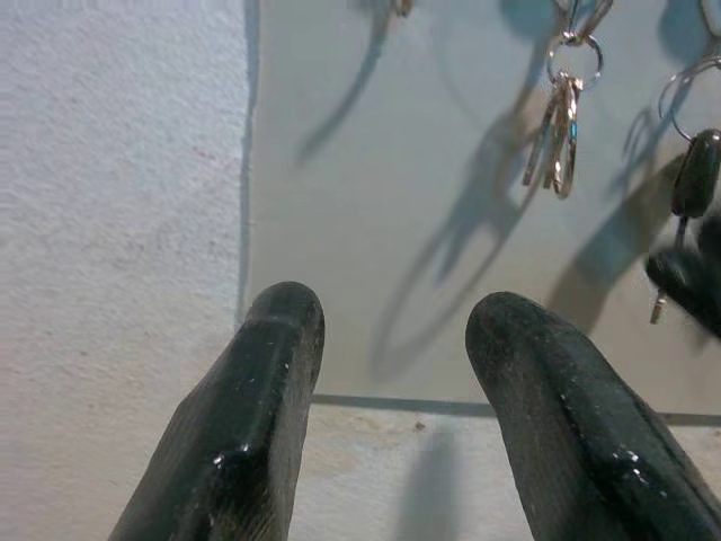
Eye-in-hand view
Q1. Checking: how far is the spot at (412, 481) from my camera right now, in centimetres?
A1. 24.8 cm

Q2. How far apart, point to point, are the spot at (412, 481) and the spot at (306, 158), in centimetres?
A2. 18.1 cm

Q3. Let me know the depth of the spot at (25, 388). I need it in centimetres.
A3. 21.0 cm

